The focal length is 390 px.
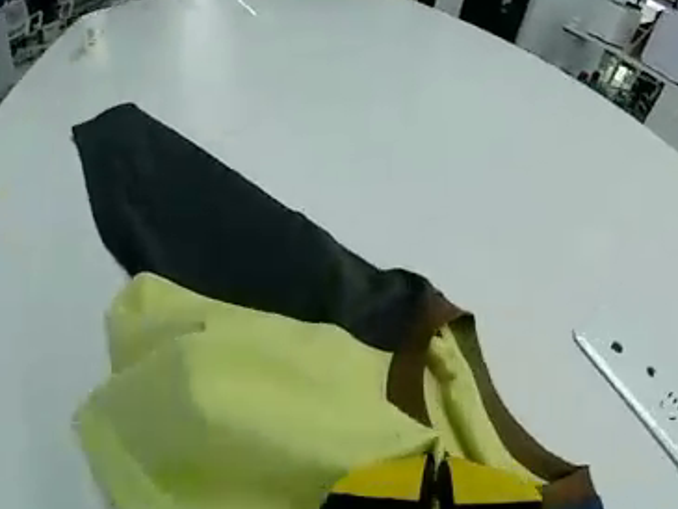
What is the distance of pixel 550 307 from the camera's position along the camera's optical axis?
0.804 feet

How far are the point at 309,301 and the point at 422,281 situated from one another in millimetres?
68

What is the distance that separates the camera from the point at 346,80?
0.50 metres

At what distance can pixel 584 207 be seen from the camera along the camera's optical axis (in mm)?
341

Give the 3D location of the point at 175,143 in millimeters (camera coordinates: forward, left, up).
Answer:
(349, 163, 106)

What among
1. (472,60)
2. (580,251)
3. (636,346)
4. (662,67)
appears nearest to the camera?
(636,346)

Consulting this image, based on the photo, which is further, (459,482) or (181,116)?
(181,116)

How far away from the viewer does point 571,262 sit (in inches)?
10.98

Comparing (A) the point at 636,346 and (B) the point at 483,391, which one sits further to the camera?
(A) the point at 636,346

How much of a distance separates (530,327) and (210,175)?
0.27m

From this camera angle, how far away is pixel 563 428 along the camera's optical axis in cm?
18.0

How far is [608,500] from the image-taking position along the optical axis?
0.14 metres

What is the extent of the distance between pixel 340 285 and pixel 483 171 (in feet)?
0.71

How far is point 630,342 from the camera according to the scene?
223mm

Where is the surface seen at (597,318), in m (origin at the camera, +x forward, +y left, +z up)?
(0.238, -0.186, -0.047)

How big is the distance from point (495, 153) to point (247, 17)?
0.68 meters

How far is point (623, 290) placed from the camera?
26.0 centimetres
